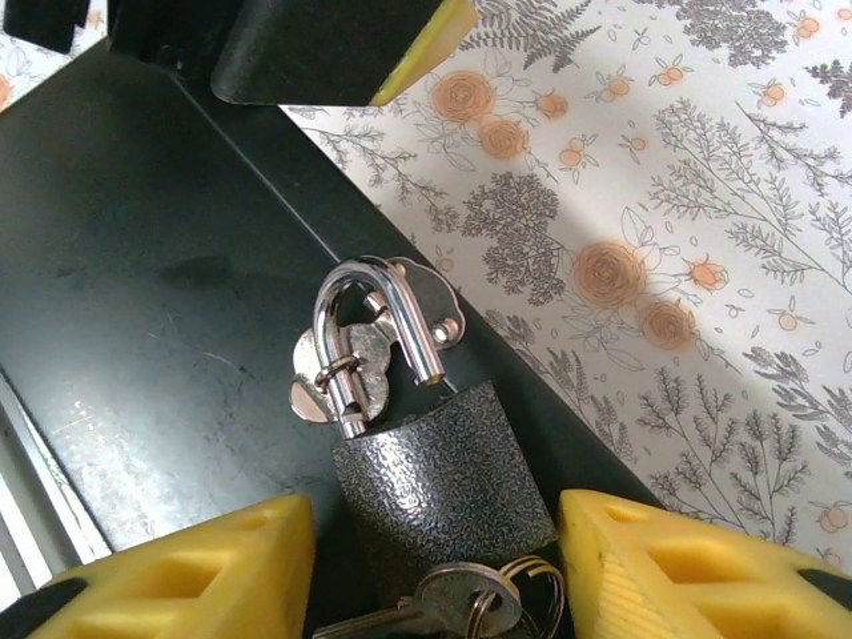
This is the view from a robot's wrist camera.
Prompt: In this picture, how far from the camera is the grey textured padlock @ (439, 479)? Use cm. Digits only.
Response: 8.5

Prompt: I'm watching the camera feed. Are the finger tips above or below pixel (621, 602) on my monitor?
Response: above

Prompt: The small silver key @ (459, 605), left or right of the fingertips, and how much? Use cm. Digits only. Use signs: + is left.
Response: -0.3

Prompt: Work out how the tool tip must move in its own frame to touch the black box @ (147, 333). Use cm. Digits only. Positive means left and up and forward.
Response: 6.5, 1.9, 3.5

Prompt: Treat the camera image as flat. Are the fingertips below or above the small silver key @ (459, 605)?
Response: above

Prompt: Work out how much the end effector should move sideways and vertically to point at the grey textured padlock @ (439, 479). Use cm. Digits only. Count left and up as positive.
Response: 0.0, 1.2

